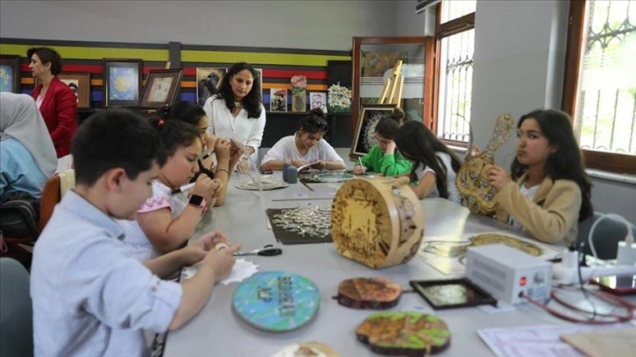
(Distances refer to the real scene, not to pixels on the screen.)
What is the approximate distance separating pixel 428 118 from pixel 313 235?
3725 mm

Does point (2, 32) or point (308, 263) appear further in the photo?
point (2, 32)

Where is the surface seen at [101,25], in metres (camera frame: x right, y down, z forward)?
(-2.42, -1.71, 4.75)

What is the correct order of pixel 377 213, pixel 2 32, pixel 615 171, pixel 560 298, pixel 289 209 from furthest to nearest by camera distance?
1. pixel 2 32
2. pixel 615 171
3. pixel 289 209
4. pixel 377 213
5. pixel 560 298

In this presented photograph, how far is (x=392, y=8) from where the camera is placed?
5.50 metres

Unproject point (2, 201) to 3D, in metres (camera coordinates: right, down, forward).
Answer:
(-1.76, 0.13, 2.37)

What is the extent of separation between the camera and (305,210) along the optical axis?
1888 millimetres

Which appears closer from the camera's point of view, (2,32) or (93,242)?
(93,242)

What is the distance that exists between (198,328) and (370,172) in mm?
2424

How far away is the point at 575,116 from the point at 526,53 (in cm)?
60

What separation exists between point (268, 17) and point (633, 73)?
3837 mm

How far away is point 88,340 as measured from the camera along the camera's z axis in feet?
2.97

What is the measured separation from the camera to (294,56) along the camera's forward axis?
521 centimetres

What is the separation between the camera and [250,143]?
3.31 m

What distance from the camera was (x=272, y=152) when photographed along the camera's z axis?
11.3ft

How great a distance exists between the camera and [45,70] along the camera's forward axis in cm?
338

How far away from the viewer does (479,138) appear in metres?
3.76

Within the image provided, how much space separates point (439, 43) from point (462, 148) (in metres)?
1.32

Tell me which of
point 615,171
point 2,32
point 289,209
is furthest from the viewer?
point 2,32

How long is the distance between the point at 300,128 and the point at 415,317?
2585mm

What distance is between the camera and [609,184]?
2.61 meters

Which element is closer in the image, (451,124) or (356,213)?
(356,213)

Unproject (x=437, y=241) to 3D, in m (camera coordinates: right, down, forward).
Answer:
(0.41, 0.21, 1.46)
